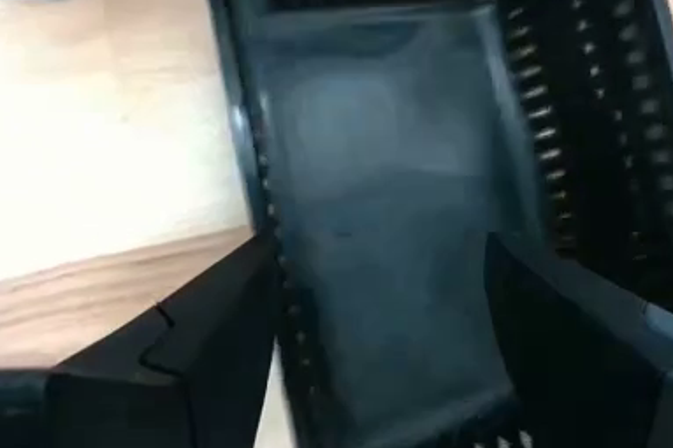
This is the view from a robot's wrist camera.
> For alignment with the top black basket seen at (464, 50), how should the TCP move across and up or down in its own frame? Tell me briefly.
Shift it 1.5 in right and 0.9 in up.
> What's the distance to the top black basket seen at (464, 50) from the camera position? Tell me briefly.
Maybe 8.1 in.
